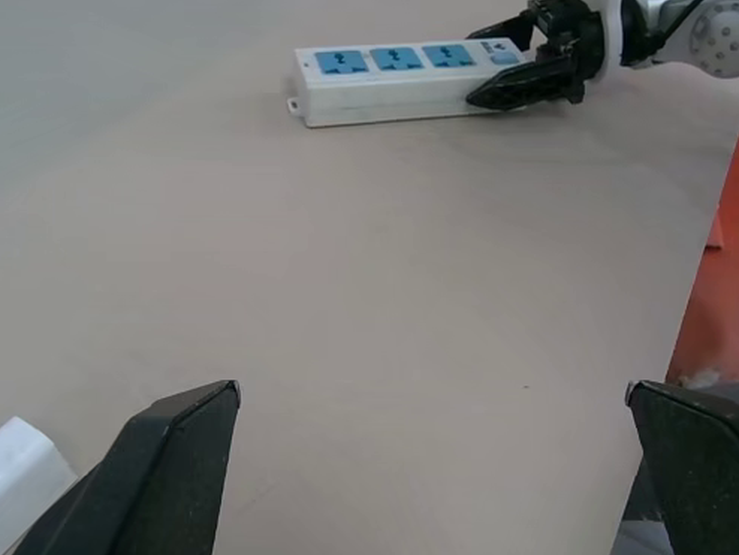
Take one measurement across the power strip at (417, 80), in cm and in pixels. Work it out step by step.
Physical size ≈ 13.7 cm
Edge pixels: (297, 88), (489, 76)
Size in pixels = sqrt((489 - 297)^2 + (88 - 76)^2) = 192 px
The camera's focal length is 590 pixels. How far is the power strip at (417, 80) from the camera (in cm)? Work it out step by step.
Distance = focal length * physical size / size in pixels = 590 * 13.7 / 192 = 42.1 cm
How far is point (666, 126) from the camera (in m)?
0.45
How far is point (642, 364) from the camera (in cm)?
30.9
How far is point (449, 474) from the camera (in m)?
0.26
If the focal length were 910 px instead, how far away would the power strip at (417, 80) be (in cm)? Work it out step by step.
Distance = focal length * physical size / size in pixels = 910 * 13.7 / 192 = 64.9 cm
